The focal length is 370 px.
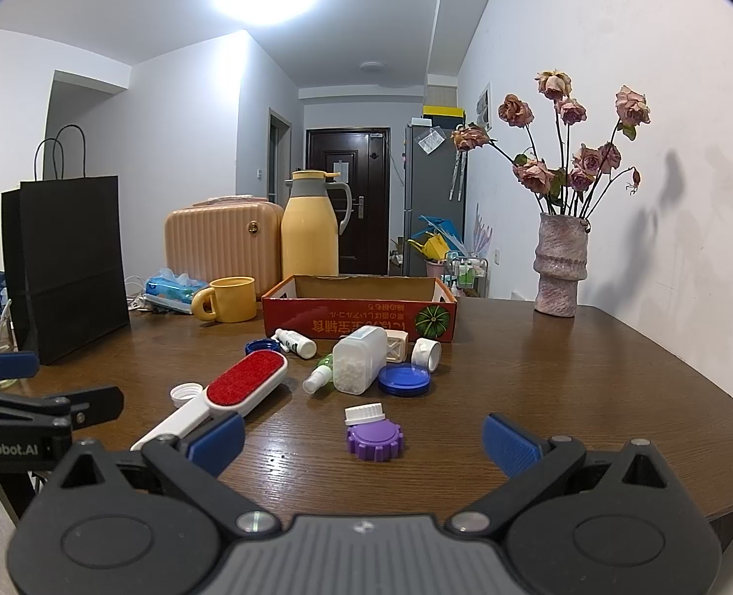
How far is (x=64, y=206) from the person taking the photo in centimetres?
48.3

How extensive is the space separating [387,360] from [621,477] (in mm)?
472

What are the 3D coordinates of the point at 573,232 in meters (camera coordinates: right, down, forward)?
(0.469, -0.158, 0.727)

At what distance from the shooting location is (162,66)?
266.6 centimetres

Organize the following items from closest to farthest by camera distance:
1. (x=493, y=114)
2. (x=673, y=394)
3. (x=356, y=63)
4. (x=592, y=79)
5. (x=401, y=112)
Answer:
1. (x=673, y=394)
2. (x=592, y=79)
3. (x=493, y=114)
4. (x=356, y=63)
5. (x=401, y=112)

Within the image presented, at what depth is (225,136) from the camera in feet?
9.232

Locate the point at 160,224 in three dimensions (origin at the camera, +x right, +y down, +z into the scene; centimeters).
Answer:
(-193.9, -73.1, 301.8)

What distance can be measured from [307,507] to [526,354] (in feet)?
1.467

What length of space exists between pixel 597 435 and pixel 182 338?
0.666m

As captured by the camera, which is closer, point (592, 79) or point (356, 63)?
point (592, 79)

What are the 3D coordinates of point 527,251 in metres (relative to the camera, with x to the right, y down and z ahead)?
(0.762, -0.232, 1.617)

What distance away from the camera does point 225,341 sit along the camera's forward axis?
600 mm

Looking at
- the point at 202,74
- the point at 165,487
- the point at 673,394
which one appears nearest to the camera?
the point at 165,487

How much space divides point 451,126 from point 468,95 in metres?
0.378

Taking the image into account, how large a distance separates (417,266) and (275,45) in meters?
2.739

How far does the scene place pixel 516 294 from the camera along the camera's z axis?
174.4cm

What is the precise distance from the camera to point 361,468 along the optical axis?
0.980ft

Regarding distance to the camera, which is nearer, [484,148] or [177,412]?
[177,412]

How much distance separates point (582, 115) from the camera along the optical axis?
556 mm

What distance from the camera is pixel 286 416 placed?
382 mm

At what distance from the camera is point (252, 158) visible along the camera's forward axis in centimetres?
322.8

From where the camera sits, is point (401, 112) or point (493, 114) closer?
point (493, 114)

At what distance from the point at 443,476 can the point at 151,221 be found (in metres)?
3.570
